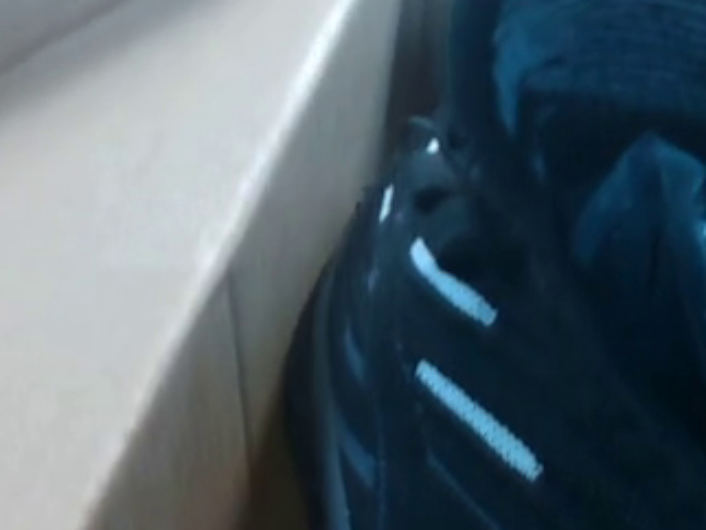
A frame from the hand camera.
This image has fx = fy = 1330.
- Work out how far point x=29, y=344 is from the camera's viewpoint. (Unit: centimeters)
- 21 cm
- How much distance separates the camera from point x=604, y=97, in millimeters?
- 160 mm
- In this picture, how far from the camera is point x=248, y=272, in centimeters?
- 21 cm
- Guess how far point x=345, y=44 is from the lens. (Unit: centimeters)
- 25 cm
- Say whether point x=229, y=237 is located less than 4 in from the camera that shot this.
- No
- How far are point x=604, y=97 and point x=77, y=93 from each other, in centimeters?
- 17 cm
